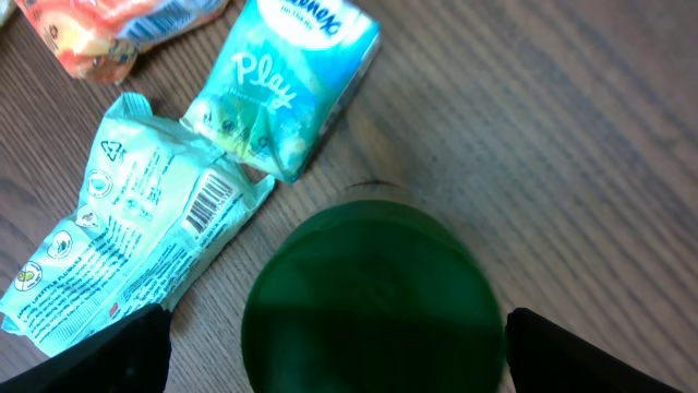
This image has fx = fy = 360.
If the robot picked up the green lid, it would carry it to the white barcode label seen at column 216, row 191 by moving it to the left in the frame.
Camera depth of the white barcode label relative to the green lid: farther.
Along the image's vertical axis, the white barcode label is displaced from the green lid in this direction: up.
